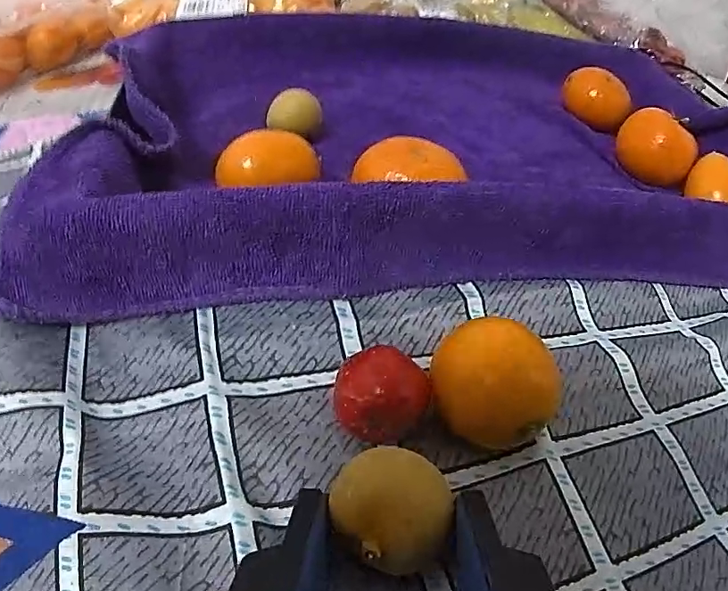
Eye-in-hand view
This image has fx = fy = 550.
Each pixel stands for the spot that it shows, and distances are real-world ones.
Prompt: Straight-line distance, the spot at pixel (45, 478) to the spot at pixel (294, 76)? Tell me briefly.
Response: That's roughly 25.0 centimetres.

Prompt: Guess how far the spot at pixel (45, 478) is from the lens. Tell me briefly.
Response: I'd estimate 11.3 centimetres.

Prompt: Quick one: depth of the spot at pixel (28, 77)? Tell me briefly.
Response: It's 31.0 centimetres away.

